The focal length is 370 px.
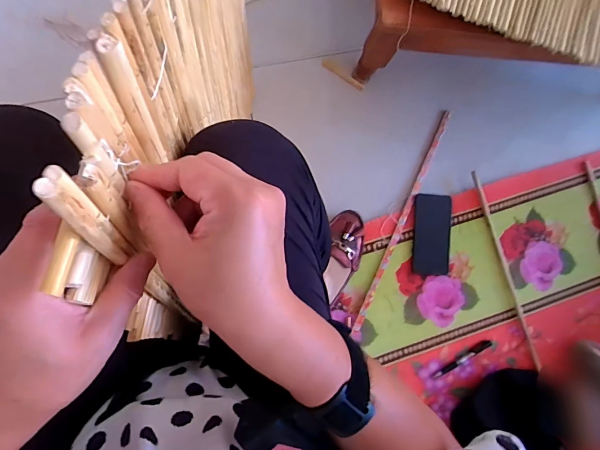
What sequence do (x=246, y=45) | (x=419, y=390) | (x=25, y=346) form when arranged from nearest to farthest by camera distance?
(x=25, y=346) < (x=246, y=45) < (x=419, y=390)

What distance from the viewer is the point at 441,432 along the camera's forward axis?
28.6cm

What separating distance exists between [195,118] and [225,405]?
26.5 centimetres

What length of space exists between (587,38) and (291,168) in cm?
49.0

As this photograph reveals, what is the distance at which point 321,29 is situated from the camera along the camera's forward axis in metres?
0.95

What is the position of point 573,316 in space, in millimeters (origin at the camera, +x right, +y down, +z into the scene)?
(537, 179, 735)

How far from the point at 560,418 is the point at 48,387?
3.270 feet

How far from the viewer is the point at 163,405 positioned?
30.8 cm

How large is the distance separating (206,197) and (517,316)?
0.75 metres

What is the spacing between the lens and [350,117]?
831 millimetres

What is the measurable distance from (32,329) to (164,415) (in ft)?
0.50

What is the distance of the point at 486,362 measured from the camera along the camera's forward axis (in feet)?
2.42

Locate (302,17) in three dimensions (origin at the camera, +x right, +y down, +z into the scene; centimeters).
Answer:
(0.7, -54.2, 97.5)

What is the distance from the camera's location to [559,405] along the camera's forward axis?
806mm

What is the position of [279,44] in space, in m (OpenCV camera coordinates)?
(-0.056, -0.489, 1.015)

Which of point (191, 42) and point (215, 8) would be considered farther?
point (215, 8)

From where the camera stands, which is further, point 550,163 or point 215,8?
point 550,163

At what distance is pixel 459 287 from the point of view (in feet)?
2.41

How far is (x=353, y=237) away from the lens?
701 millimetres

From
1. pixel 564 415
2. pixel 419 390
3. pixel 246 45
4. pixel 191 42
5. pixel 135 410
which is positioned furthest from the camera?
pixel 564 415

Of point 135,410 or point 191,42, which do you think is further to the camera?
point 191,42

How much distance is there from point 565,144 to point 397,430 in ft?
2.60

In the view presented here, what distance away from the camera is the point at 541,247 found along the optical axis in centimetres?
73.3
